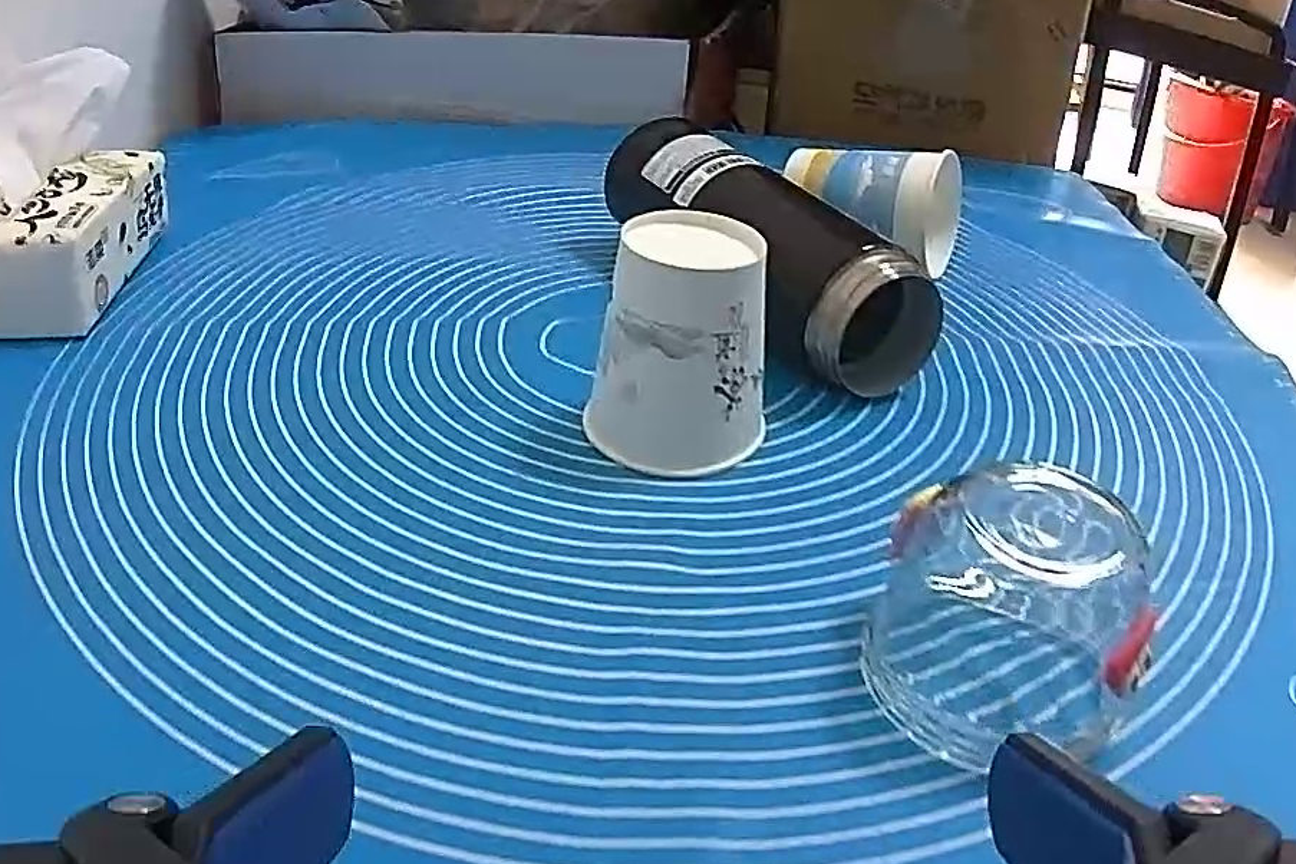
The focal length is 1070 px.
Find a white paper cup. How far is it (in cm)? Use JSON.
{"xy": [676, 376], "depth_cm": 36.5}
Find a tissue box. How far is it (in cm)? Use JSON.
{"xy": [15, 273], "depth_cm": 41.0}
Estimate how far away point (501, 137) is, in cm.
70.9
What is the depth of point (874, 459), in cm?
40.2
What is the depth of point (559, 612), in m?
0.320
